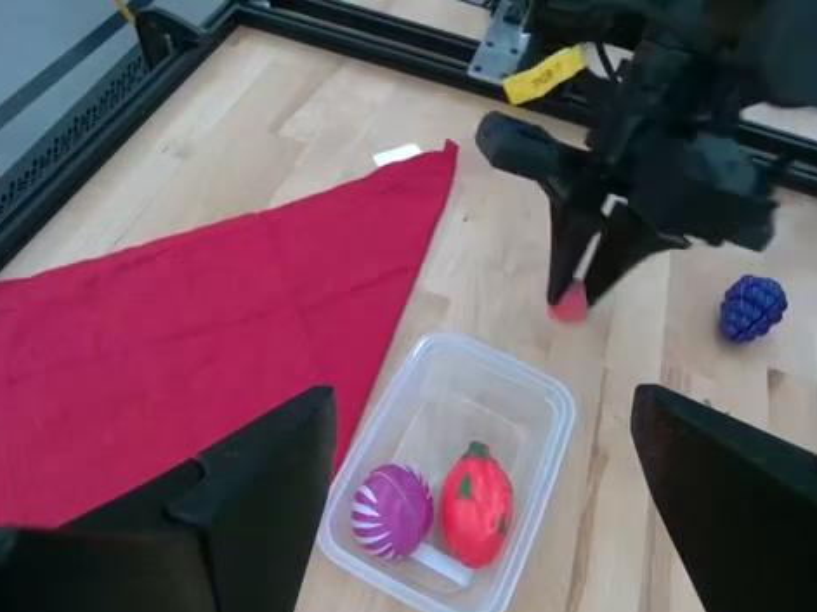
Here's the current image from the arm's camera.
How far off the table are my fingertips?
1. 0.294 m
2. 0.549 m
1. 0.294 m
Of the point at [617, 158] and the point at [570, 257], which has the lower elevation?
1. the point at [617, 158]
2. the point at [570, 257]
2. the point at [570, 257]
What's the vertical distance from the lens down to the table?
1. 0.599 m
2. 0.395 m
2. 0.395 m
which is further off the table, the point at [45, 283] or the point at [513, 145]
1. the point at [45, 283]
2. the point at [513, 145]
2. the point at [513, 145]
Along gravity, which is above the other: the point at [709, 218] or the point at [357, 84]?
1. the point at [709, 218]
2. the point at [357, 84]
1. the point at [709, 218]
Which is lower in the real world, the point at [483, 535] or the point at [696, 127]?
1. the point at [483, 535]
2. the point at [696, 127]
1. the point at [483, 535]
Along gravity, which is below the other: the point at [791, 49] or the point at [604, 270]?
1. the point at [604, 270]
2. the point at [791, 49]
1. the point at [604, 270]
